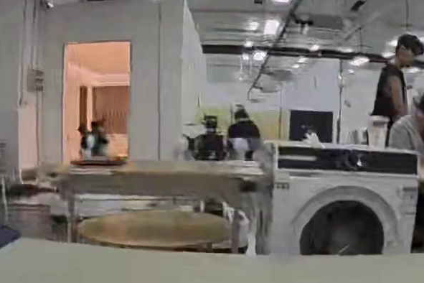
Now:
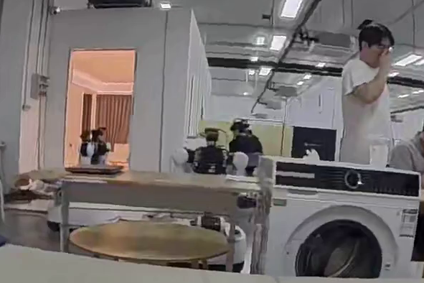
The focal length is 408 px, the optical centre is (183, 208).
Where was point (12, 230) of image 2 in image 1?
[18, 225]
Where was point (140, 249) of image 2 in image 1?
[145, 237]
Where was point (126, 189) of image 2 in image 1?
[130, 179]
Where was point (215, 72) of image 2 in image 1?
[210, 59]
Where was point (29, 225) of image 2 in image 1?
[32, 219]
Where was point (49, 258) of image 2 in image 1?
[63, 250]
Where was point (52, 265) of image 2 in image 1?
[68, 256]
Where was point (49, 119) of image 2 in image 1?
[46, 114]
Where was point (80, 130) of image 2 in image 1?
[78, 123]
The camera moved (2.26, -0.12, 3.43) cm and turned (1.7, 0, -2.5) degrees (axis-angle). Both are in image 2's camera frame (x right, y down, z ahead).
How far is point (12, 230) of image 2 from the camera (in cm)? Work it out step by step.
Same point in image 1: (18, 225)
Lens distortion: too large to triangulate
Depth ≈ 378.1 cm
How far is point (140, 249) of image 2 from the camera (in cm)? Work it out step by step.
Same point in image 1: (145, 237)
Lens distortion: small
With the camera's turn undone = (145, 237) rotated by (-1.7, 0, 2.5) degrees = (143, 248)
Shift in x = 143 - 140 = 3 px, too small to triangulate
Depth ≈ 170.0 cm
